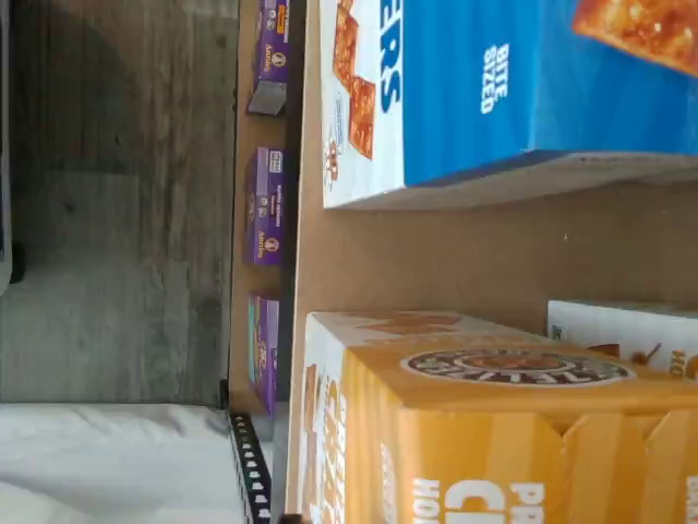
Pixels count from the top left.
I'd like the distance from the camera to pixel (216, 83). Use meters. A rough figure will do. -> 1.01 meters
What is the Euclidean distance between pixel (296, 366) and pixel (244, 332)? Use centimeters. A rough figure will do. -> 65 centimeters
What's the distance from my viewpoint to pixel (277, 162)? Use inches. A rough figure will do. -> 30 inches
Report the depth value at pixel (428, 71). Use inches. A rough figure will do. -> 7 inches
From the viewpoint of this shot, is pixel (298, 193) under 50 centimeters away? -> Yes
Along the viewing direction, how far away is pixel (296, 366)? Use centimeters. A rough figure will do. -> 33 centimeters
